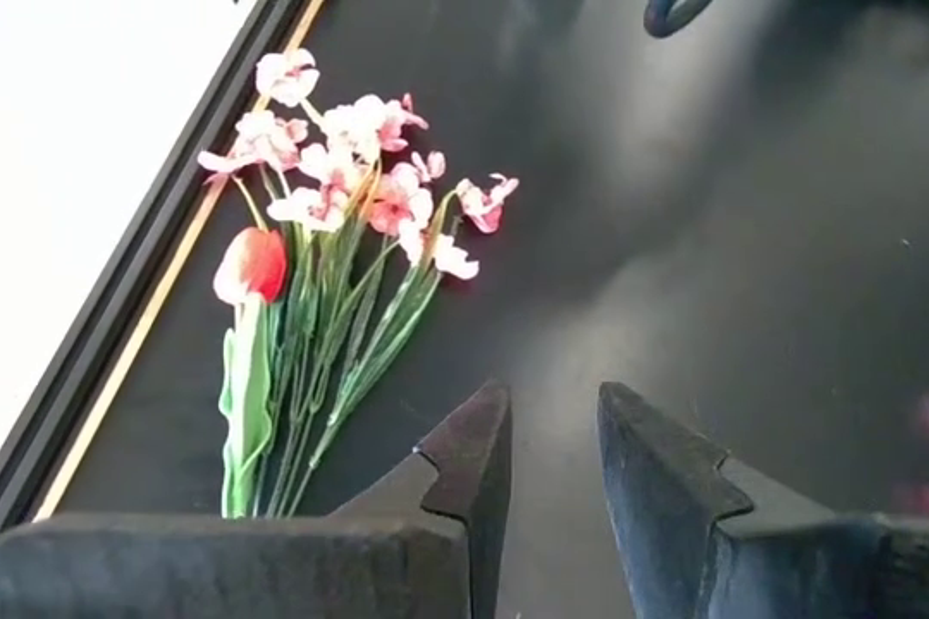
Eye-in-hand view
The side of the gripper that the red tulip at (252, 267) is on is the left.
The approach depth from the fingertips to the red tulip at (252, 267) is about 179 millimetres.
